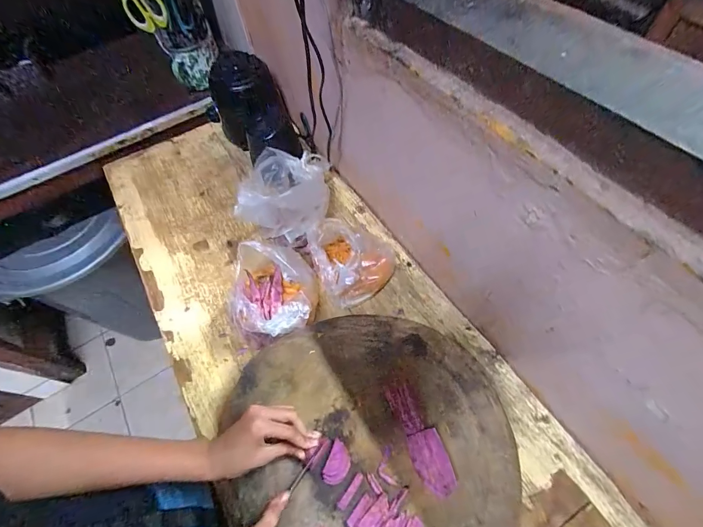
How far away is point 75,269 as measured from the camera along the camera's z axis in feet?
3.00

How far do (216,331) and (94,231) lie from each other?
1.957 feet

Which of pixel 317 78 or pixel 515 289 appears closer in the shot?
pixel 515 289

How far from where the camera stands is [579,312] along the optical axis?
0.33 m

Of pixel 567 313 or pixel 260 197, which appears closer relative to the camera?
pixel 567 313

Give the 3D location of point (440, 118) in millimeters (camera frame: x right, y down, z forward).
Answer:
(96, -156, 364)

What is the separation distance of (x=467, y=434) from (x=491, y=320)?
15.2 cm

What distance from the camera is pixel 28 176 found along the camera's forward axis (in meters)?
0.71

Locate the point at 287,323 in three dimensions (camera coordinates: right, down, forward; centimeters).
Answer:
(-9.0, 8.3, 47.3)

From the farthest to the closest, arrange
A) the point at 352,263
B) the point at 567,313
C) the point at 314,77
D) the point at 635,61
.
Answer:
1. the point at 352,263
2. the point at 314,77
3. the point at 567,313
4. the point at 635,61

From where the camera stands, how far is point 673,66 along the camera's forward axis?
0.826 ft

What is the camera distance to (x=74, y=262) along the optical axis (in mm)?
909

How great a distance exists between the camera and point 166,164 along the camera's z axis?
756 millimetres

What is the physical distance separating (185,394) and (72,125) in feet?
2.67

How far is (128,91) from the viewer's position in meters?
0.84

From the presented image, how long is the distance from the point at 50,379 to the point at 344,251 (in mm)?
1209

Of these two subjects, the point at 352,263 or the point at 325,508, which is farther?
the point at 352,263

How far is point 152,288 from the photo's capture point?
616 mm

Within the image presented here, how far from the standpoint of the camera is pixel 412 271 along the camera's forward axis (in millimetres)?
609

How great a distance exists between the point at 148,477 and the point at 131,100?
34.96 inches

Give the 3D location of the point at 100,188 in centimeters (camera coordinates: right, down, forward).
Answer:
(-61.2, -18.4, 82.4)

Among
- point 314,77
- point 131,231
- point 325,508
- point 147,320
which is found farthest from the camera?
point 147,320

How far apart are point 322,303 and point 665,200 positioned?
1.470 ft
